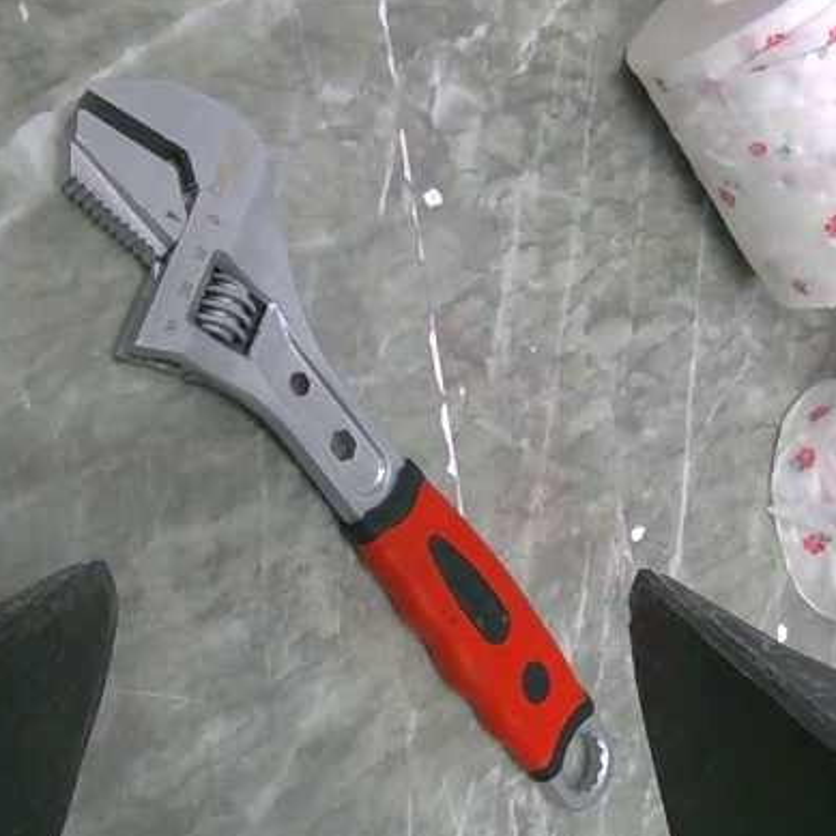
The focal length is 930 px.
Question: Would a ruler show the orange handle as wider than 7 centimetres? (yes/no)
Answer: No.

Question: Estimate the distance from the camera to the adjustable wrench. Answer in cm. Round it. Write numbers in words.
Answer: Twenty-two centimetres.

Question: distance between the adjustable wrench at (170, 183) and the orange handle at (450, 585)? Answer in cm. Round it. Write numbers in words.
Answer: Thirteen centimetres.

